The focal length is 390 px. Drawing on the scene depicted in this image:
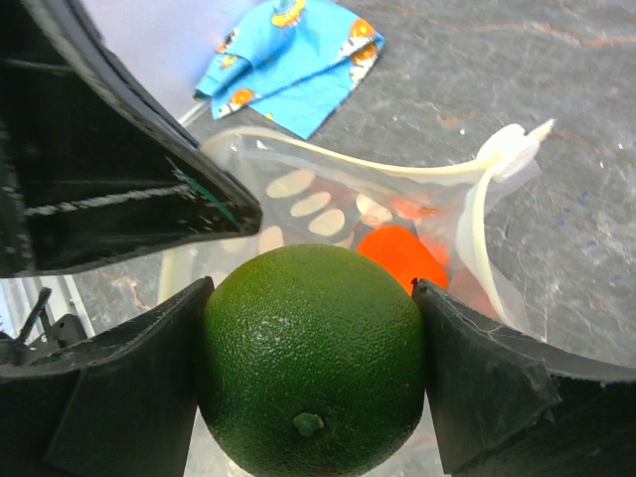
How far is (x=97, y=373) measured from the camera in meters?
0.07

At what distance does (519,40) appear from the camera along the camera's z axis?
16.27 inches

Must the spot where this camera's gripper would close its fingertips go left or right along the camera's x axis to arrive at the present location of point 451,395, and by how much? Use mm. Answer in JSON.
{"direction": "right", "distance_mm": 38}

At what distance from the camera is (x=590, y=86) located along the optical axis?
368mm

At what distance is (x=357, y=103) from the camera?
444mm

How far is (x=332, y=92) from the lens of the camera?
1.506 ft

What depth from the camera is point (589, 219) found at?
1.057 feet

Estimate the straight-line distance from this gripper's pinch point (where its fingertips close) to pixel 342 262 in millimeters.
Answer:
35

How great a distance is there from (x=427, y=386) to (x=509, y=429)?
0.06 metres

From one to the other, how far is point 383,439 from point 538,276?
0.27m

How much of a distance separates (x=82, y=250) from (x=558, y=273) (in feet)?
1.09

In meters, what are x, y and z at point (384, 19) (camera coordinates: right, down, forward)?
(0.084, -0.278, 0.486)

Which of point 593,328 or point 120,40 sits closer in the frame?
point 593,328

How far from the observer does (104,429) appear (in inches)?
2.74

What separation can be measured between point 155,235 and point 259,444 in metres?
0.08

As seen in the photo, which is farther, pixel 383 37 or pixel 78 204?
pixel 383 37

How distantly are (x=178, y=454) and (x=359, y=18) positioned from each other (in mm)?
491

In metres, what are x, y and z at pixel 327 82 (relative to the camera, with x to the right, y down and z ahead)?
(0.012, -0.189, 0.467)

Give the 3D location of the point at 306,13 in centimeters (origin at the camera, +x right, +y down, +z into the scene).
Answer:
(-1.4, -28.4, 48.3)

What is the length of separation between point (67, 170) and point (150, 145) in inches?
0.98

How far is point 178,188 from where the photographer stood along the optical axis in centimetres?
13.4

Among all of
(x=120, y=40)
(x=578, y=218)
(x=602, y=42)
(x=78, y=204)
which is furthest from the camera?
(x=120, y=40)

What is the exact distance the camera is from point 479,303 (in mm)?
309

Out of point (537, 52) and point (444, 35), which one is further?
point (444, 35)

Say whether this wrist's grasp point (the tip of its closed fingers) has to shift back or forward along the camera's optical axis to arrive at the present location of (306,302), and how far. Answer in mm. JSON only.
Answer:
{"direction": "back", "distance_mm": 44}

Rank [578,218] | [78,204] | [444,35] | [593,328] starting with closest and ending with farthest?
[78,204], [593,328], [578,218], [444,35]

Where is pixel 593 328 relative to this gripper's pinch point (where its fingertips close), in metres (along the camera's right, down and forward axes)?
(0.211, 0.050, 0.141)
